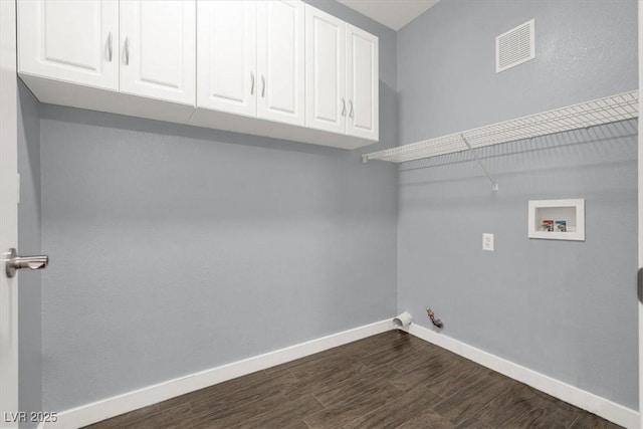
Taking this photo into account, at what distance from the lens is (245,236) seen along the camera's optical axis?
6.62ft

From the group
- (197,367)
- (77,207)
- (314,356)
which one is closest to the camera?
(77,207)

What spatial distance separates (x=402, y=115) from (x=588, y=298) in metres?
1.90

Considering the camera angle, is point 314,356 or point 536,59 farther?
point 314,356

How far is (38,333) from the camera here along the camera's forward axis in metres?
1.40

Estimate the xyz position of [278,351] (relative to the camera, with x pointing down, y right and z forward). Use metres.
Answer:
(0.97, -0.30, 2.13)

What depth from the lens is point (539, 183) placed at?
1834 mm

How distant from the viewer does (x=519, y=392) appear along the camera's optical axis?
178cm

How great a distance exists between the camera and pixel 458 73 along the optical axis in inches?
90.0

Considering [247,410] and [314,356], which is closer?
[247,410]

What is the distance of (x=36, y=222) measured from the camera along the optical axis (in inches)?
54.8

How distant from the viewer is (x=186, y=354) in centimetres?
181

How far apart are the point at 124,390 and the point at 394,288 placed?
2099mm

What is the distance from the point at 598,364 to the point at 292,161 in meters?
2.15

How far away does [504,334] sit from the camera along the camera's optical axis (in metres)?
2.00

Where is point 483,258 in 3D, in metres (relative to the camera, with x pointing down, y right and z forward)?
(0.31, 1.15, 2.12)

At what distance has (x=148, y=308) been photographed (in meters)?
1.70

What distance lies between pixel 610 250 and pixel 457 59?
1.62 meters

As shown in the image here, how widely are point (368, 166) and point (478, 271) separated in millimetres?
1191

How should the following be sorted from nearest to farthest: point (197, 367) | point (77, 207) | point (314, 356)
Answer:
point (77, 207)
point (197, 367)
point (314, 356)

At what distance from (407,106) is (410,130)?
0.72 ft

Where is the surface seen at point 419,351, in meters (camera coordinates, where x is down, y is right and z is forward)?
(1.05, 0.75, 2.30)
